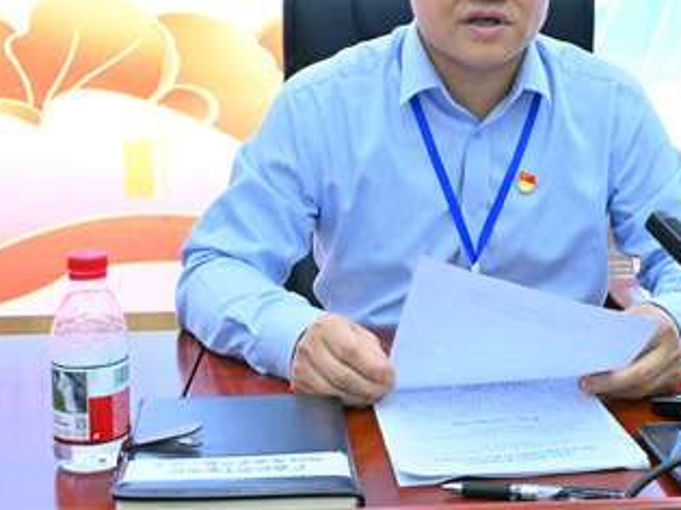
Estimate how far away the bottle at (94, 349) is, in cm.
104.6
